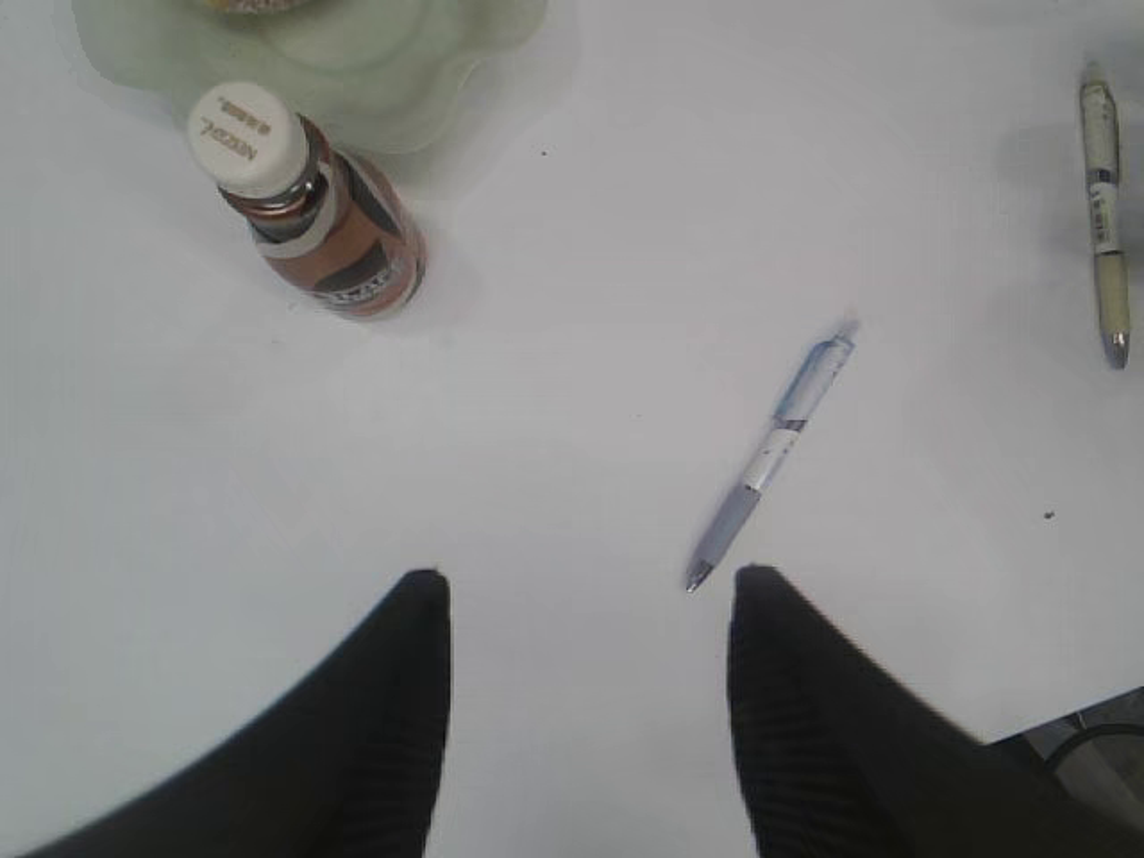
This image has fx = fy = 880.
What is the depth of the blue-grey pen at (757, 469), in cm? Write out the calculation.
True size: about 14.7 cm
Endpoints: (686, 585), (849, 322)
Size in the image = sqrt((849 - 686)^2 + (585 - 322)^2) = 309 px
Depth = focal length * true size / size in the image = 880 * 14.7 / 309 = 41.9 cm
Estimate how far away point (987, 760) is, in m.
0.075
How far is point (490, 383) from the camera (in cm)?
42.0
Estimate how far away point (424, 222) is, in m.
0.427
